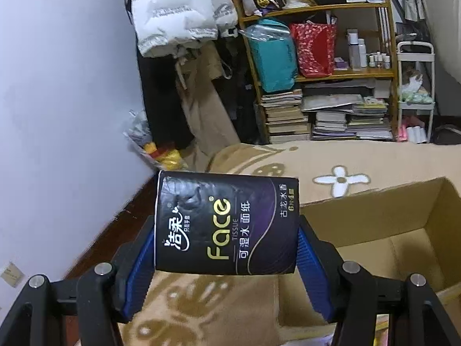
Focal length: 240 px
How far apart, point to point, are the open box at pixel <408, 228> and the white cart at pixel <415, 93>? Report lengths in mm. Answer in JSON.
Answer: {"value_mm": 919}
The wooden shelf at pixel <350, 74> and the tan flowered blanket at pixel <214, 341>: which is further from the camera? Answer in JSON.
Answer: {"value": "wooden shelf"}
the black tissue pack at pixel <226, 226>, width
Report lengths in mm. Answer in JSON.
Answer: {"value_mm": 43}
From where the camera stands, is the open box at pixel <408, 228> or the black tissue pack at pixel <226, 226> closer? Answer in JSON.
Answer: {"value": "black tissue pack"}
